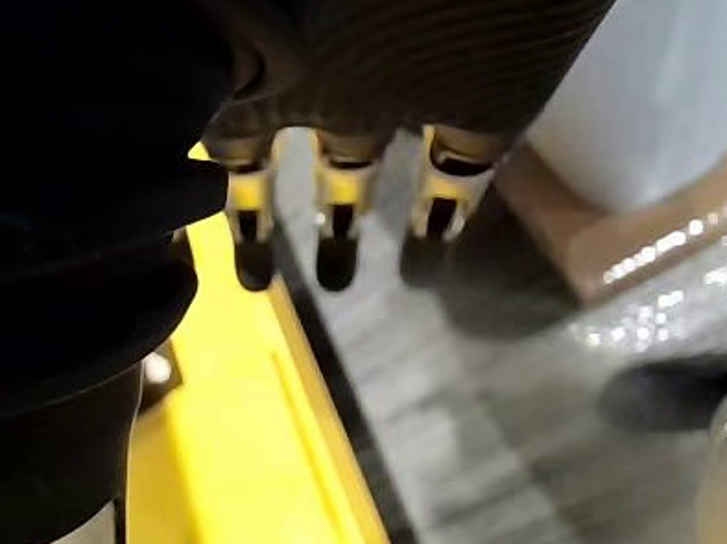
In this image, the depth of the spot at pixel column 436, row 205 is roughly 14.8cm.
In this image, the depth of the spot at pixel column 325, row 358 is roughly 66.2cm.
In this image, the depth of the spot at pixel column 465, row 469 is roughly 57.0cm.
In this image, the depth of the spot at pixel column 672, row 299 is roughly 55.6cm.
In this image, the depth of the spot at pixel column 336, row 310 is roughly 67.4cm.
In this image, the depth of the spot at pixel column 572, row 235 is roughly 46.8cm.
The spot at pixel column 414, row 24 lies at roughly 7.8cm from the camera.
